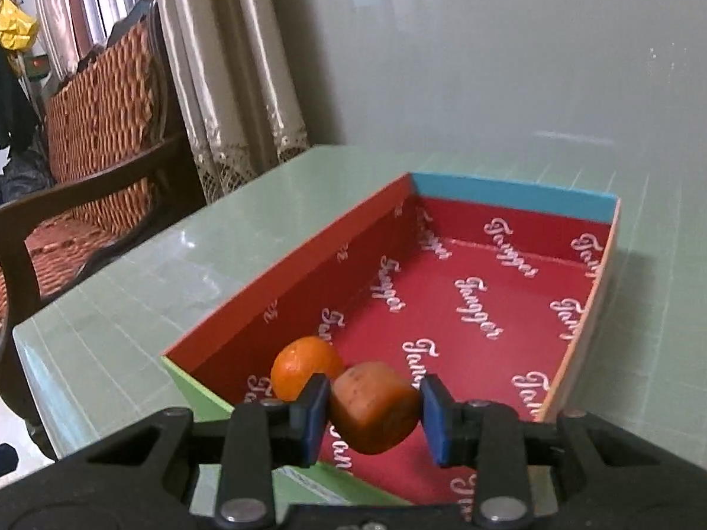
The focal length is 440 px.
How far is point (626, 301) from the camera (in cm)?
25.8
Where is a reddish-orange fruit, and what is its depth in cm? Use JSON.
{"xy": [308, 356], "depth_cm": 21.6}
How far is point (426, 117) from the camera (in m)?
0.612
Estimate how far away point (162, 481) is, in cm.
6.1
